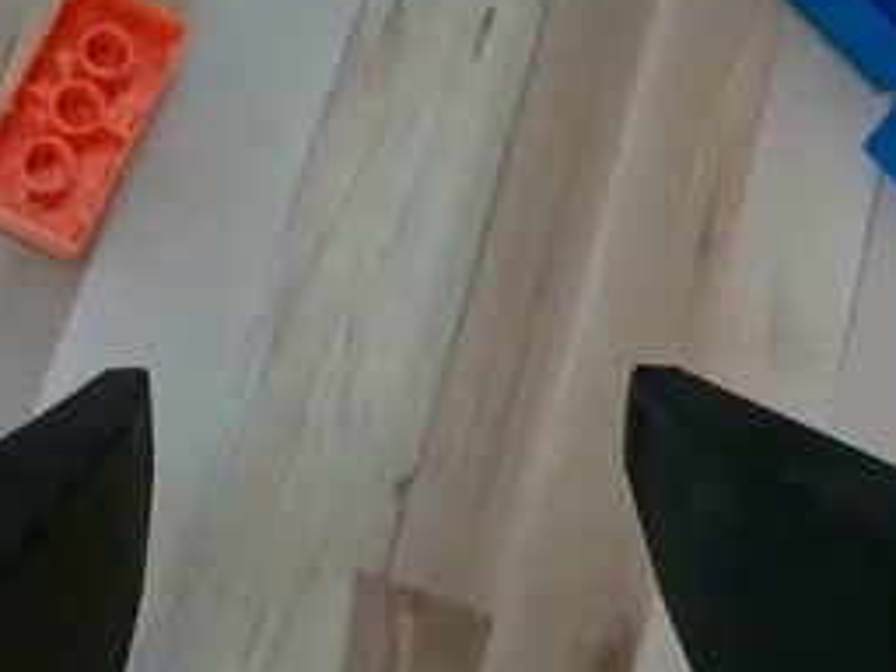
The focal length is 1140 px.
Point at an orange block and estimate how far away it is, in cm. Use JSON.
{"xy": [82, 99], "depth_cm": 27.6}
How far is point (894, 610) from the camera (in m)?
0.067
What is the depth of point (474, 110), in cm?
32.2
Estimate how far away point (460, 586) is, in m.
0.296
